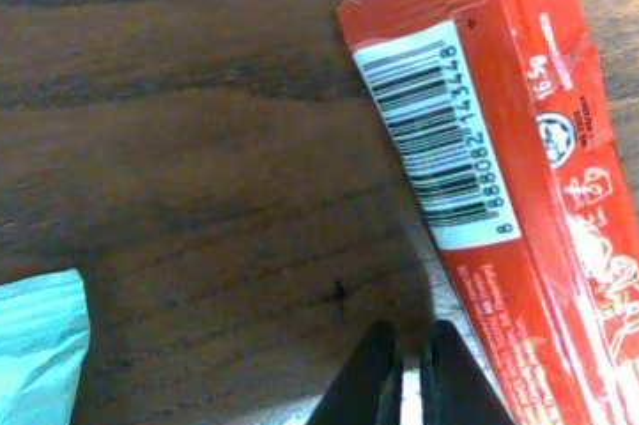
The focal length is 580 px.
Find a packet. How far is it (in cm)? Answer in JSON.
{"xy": [468, 41], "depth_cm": 8.0}
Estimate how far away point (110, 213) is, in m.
0.083
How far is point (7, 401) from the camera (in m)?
0.072
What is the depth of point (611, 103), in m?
0.102
